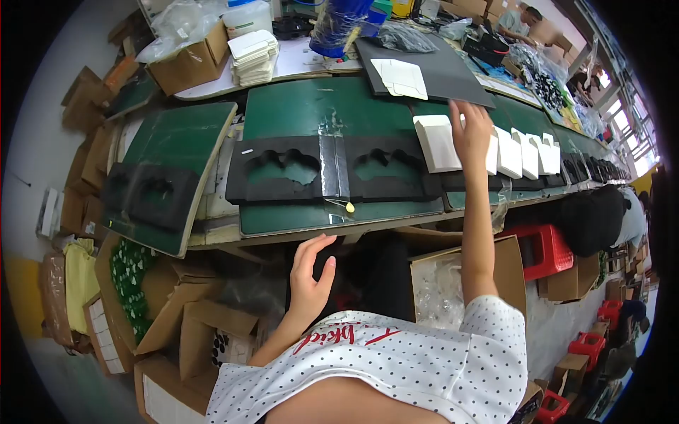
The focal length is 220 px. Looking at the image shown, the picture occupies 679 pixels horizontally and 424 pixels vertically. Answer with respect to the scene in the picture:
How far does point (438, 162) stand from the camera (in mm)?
351

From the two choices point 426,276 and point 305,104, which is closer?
point 305,104

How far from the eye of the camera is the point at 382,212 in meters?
0.39

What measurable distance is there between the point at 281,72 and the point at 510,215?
100.0 cm

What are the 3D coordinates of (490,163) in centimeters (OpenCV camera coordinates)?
(33.9, -12.5, 36.8)

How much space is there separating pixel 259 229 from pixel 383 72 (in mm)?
479

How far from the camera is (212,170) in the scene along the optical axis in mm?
504

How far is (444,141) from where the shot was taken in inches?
13.90

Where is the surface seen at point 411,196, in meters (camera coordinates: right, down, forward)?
(0.135, -0.044, 0.363)

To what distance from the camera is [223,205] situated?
0.48 metres

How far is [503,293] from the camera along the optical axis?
0.69 meters

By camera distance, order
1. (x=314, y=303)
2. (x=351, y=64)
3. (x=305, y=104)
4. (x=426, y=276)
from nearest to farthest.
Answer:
1. (x=314, y=303)
2. (x=305, y=104)
3. (x=351, y=64)
4. (x=426, y=276)

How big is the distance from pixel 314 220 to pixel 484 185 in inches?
11.46

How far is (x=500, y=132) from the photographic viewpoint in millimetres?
366

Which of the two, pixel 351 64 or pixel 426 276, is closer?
pixel 351 64

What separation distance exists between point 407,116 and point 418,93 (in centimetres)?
7.5

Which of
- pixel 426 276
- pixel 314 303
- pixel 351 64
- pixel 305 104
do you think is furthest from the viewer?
pixel 426 276

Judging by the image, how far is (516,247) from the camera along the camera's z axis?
679 millimetres

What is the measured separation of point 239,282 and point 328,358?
3.180 ft

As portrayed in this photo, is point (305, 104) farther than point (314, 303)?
Yes

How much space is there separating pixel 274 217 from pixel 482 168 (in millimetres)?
357

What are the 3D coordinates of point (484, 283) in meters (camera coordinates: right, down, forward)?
(0.254, 0.106, 0.290)

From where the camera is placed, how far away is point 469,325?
23.7cm
